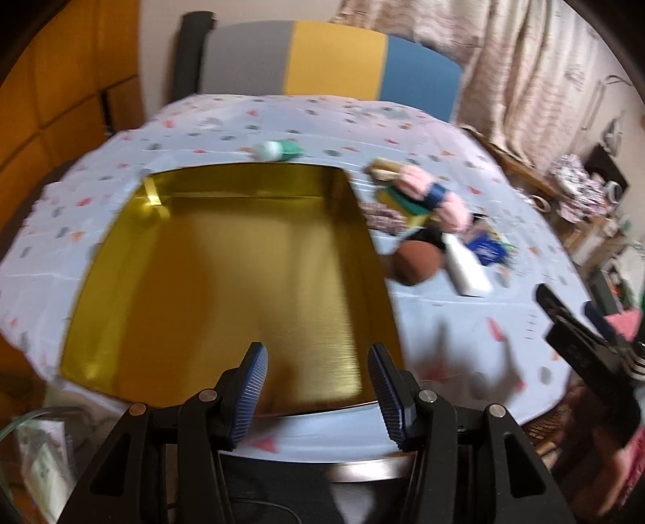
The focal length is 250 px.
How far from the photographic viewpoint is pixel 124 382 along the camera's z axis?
158 millimetres

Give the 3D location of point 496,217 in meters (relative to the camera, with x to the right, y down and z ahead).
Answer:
(0.388, -0.138, 0.421)

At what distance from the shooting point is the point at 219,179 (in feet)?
0.948

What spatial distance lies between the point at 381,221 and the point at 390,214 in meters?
0.023

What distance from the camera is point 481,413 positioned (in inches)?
2.59

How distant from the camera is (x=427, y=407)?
6.9 cm

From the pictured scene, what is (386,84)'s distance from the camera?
0.742 m

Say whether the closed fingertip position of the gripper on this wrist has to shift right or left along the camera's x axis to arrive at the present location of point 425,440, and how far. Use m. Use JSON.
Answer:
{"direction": "right", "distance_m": 0.032}

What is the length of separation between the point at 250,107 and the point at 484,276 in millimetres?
662

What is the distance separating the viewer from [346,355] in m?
0.208

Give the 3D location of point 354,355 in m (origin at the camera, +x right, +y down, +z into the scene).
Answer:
(0.033, 0.065, 0.209)

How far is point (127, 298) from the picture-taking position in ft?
0.668

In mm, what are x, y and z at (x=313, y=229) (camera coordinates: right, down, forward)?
(-4, -61, 290)

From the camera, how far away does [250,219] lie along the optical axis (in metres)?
0.288

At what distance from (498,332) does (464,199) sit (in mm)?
317

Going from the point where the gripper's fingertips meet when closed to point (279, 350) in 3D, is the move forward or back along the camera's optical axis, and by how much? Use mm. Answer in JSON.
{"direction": "forward", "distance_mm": 73}

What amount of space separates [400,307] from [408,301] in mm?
14

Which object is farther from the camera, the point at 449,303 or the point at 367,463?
the point at 449,303

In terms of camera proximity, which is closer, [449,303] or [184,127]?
[449,303]

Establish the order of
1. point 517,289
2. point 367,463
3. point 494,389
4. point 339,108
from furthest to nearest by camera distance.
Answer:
1. point 339,108
2. point 517,289
3. point 494,389
4. point 367,463

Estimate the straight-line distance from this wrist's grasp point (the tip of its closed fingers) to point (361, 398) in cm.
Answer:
9.2

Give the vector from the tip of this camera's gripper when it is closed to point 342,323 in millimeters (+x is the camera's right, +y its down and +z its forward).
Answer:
(24, 4, 94)

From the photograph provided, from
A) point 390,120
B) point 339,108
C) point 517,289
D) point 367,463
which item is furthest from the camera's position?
point 339,108

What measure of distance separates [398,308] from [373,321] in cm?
4.3

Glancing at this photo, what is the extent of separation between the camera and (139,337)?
0.185 metres

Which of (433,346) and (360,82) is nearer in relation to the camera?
(433,346)

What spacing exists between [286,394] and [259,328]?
6.2cm
